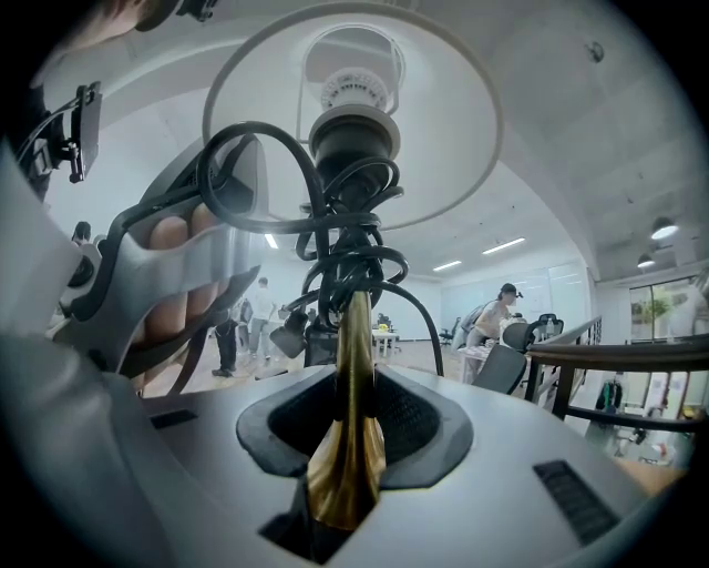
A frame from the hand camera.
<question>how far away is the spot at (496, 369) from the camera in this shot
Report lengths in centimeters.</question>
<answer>about 66.6 centimeters</answer>
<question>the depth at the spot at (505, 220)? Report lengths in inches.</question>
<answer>about 132.7 inches</answer>
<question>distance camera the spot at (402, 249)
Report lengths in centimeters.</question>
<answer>about 584.1 centimeters</answer>
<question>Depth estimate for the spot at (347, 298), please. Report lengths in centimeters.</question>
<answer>about 10.1 centimeters</answer>
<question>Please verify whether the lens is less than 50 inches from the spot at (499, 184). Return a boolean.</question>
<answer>false</answer>
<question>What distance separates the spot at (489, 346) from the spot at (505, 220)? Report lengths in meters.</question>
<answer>about 3.826 meters</answer>
